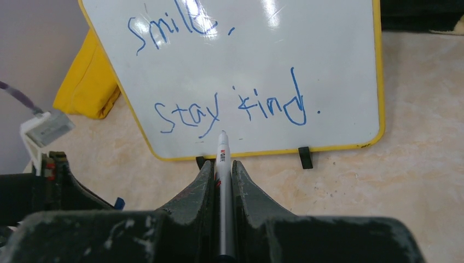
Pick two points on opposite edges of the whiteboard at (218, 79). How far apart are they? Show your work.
Physical span ≈ 34.8 cm
Edges: (118, 79), (381, 79)
Apparent span = 381 − 118 = 263 px
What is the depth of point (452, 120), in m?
0.281
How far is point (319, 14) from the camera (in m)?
0.232
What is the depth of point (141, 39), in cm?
31.4
